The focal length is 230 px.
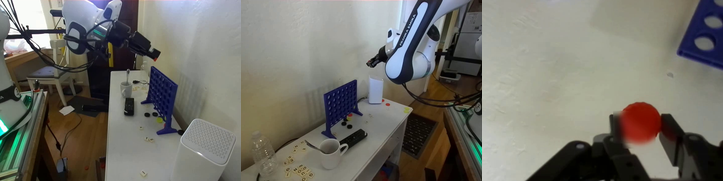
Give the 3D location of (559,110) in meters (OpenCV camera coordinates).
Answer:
(-0.077, 0.035, 0.399)

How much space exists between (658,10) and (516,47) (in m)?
0.277

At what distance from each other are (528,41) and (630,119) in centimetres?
33.8

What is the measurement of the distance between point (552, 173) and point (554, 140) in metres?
0.301

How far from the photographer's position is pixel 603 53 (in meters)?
0.419

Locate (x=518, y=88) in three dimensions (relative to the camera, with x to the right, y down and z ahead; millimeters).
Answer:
(-154, -3, 411)

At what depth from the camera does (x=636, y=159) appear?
101 millimetres

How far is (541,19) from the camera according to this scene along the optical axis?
441 mm

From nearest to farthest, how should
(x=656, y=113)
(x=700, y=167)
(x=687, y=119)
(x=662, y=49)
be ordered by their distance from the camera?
(x=700, y=167) < (x=656, y=113) < (x=687, y=119) < (x=662, y=49)

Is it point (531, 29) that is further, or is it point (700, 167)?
point (531, 29)

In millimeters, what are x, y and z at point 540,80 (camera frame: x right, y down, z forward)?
(-114, -19, 413)

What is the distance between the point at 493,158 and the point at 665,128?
0.339 meters

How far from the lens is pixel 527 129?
0.394 metres

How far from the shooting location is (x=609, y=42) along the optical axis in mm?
423

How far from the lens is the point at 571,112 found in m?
0.397

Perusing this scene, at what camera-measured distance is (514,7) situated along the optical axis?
450mm

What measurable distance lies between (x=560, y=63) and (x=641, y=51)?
151 millimetres

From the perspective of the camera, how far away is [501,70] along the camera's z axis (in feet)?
1.383

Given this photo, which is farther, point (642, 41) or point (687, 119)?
point (642, 41)

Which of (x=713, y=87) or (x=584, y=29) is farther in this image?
(x=584, y=29)

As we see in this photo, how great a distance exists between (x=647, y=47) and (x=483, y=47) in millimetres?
310

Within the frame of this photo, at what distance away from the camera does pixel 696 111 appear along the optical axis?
390mm

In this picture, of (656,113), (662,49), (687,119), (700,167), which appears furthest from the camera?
(662,49)
